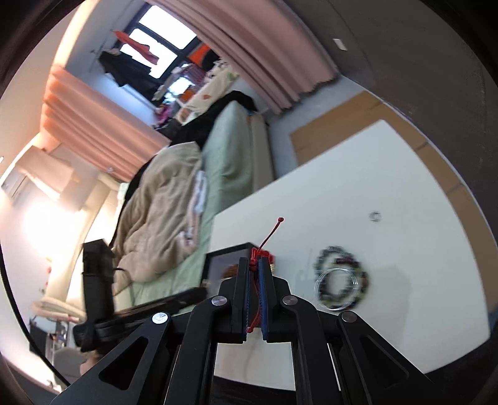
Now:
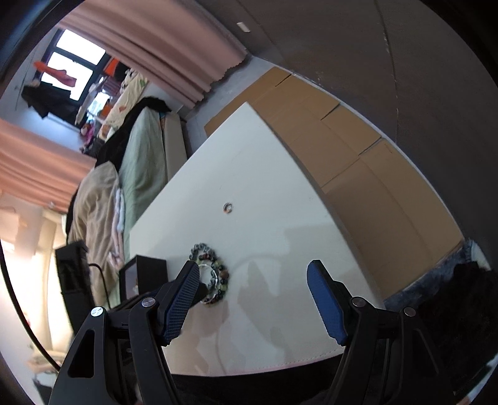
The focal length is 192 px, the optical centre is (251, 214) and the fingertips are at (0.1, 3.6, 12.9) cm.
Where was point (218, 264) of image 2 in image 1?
[361, 270]
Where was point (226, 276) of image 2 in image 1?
[366, 284]
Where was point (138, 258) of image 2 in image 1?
[249, 245]
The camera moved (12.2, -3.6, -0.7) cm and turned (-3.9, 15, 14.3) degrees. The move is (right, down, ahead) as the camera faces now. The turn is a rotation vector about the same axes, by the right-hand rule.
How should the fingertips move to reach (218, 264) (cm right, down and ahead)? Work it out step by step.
Match in image 1: (361, 270)
Lens distortion: too large to triangulate
Estimated depth ≈ 22.5 cm
Right of the camera ≈ -4.0 cm
Down from the camera ≈ 6.0 cm
From the fingertips = (right, down, depth) − fingertips = (-4.0, 6.0, 22.5) − (0.1, 3.6, 12.9) = (-4.1, 2.4, 9.6) cm
Is that point where the fingertips would close? no
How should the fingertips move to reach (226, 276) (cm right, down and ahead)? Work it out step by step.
Match in image 1: (366, 284)
Lens distortion: too large to triangulate
Estimated depth ≈ 21.6 cm
Right of the camera ≈ -2.9 cm
Down from the camera ≈ 7.2 cm
From the fingertips = (right, down, depth) − fingertips = (-2.9, 7.2, 21.6) − (0.1, 3.6, 12.9) = (-3.0, 3.6, 8.7) cm
Is that point where the fingertips would close? no
